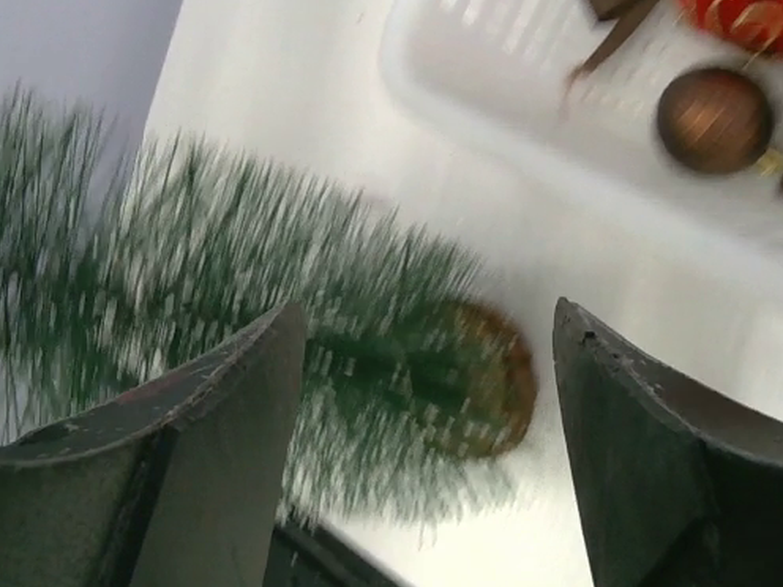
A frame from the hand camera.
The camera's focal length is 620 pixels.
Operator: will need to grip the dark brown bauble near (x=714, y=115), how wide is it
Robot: 0.044 meters.
